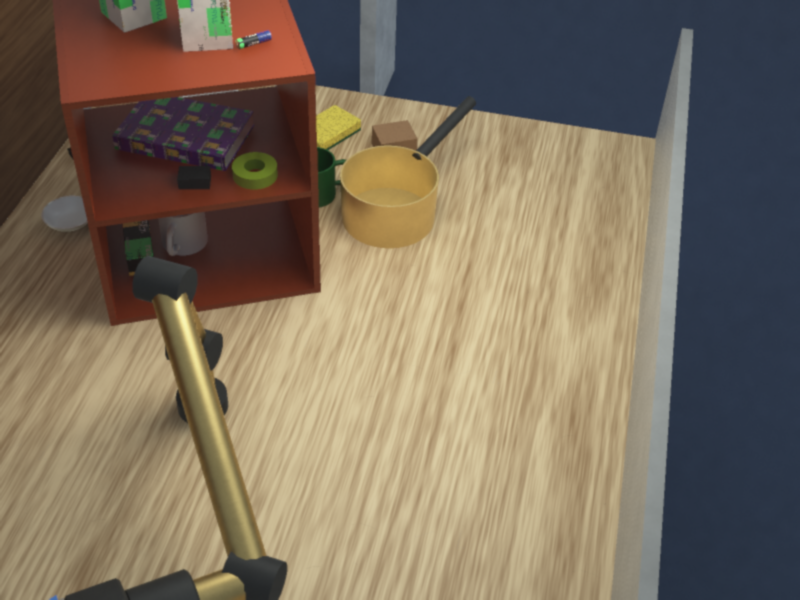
What depth does the camera see the block @ column 194, row 177 at?
roughly 1.61 m

Depth of the bowl @ column 65, row 214 from the viewer?
roughly 1.89 m

What's the depth of the book @ column 185, row 131 in this frame?
roughly 1.68 m

Which is farther away in this picture, the battery @ column 253, row 39 or the spot at column 27, row 138?
the spot at column 27, row 138

Is the camera more than 1 m away from the spot at column 766, row 448? Write 1 for yes and 0 for no.
1

